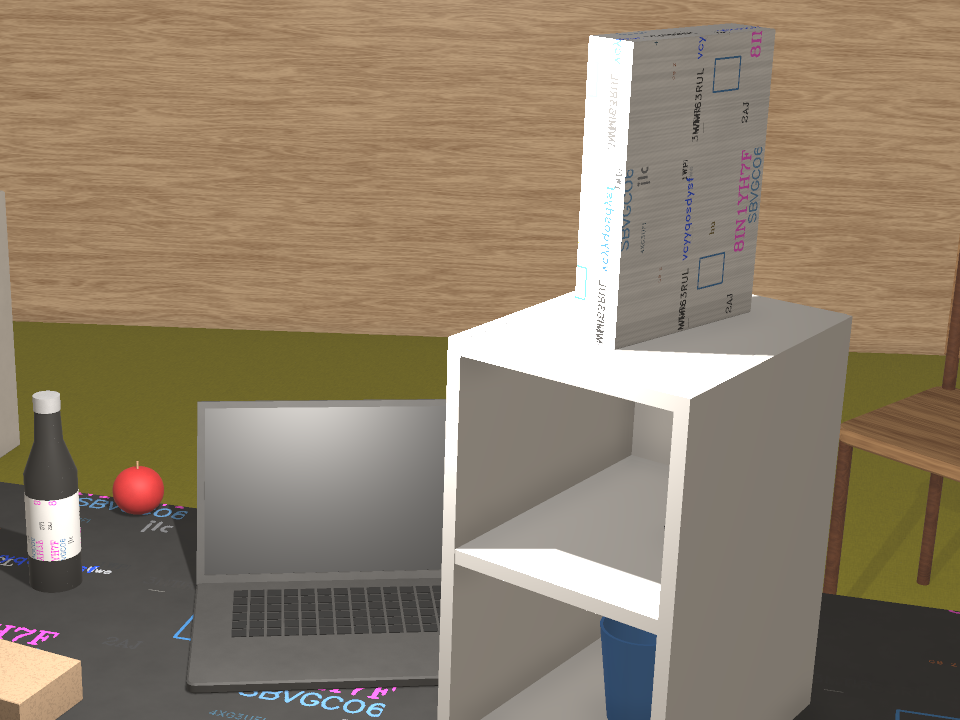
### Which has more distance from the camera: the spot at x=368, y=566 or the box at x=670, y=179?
Depth comparison of the box at x=670, y=179 and the spot at x=368, y=566: the farther is the spot at x=368, y=566.

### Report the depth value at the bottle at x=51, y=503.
The distance from the camera to the bottle at x=51, y=503 comes out to 6.0 feet.

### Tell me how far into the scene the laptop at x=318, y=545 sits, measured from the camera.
In camera coordinates, the laptop at x=318, y=545 has a depth of 6.2 feet.

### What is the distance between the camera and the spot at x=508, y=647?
The distance from the camera to the spot at x=508, y=647 is 5.3 feet.

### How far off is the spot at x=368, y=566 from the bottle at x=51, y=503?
Taking depth into account, the bottle at x=51, y=503 and the spot at x=368, y=566 are 1.2 feet apart.

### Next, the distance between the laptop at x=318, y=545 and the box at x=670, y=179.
The laptop at x=318, y=545 and the box at x=670, y=179 sit about 2.3 feet from each other.

